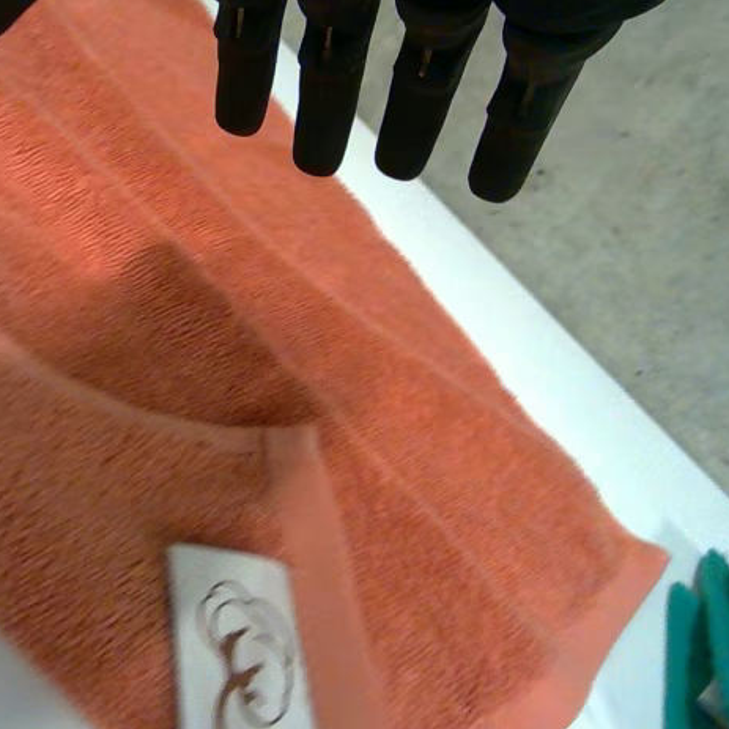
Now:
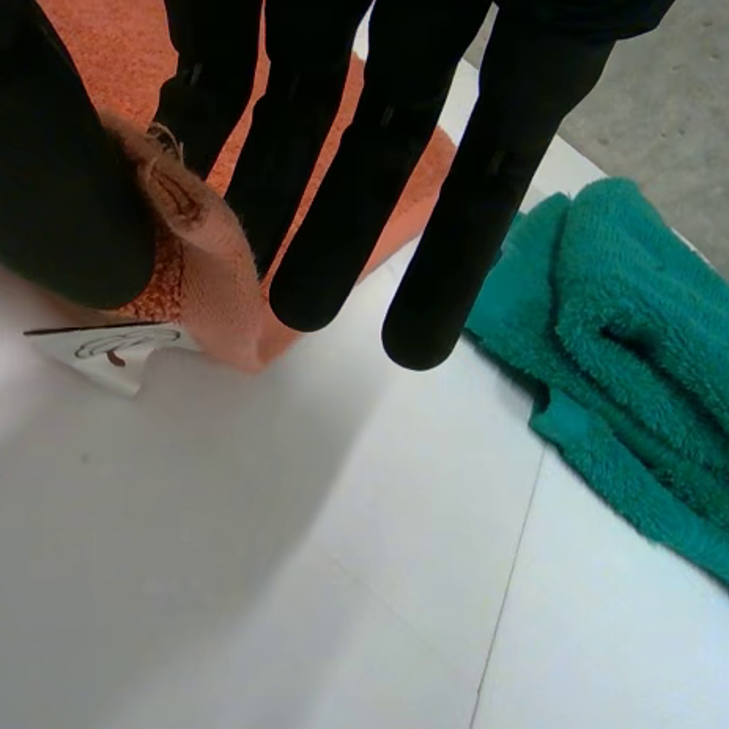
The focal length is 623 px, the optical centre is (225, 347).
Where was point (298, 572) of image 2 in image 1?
out of view
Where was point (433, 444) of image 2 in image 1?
out of view
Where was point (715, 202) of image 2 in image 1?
out of view
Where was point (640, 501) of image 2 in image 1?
out of view
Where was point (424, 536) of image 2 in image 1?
out of view
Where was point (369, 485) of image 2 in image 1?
out of view
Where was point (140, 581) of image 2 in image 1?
out of view
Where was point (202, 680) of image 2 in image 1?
out of view
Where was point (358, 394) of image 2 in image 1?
out of view
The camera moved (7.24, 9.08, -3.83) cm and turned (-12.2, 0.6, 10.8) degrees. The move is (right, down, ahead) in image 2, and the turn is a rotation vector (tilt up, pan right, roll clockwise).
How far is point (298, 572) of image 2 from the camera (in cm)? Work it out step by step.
Match in image 1: out of view, so can't triangulate
Depth ≈ 16.5 cm
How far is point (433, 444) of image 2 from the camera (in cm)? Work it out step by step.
Match in image 1: out of view, so can't triangulate
Depth ≈ 21.1 cm
